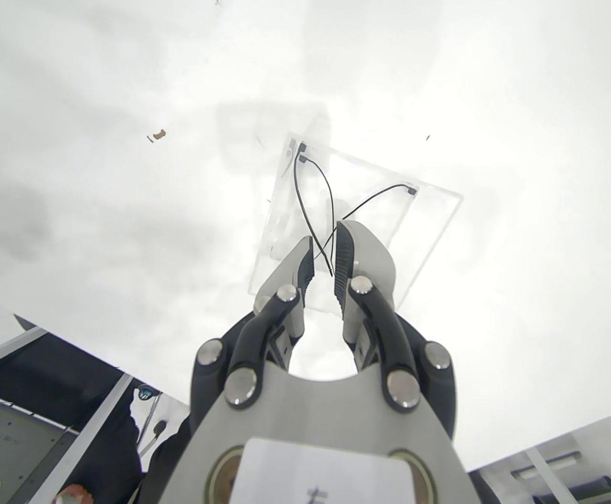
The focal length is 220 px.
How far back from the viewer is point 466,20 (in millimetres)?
112

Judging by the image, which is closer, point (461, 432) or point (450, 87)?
point (450, 87)

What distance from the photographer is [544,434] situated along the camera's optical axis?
0.262 meters

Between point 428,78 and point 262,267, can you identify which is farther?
point 262,267

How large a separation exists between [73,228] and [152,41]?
14.1 centimetres

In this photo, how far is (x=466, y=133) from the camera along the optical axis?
0.436 ft

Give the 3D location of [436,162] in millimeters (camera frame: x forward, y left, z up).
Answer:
(139, -74, 49)

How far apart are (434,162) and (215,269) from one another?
181mm

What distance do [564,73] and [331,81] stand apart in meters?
0.133

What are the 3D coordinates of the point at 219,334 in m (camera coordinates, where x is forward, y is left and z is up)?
(0.203, 0.100, -0.095)

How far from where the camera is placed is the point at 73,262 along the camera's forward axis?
16.8 cm

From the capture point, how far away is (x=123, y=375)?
54.3 cm

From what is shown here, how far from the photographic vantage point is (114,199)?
0.147 metres

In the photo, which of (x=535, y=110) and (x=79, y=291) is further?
(x=79, y=291)

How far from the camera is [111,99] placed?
0.406 ft

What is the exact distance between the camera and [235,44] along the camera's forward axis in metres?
0.115

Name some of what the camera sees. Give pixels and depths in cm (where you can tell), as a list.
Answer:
- small brown scrap [157, 136]: 13.2 cm
- clear flat tray [420, 230]

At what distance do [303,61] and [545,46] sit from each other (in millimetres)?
133
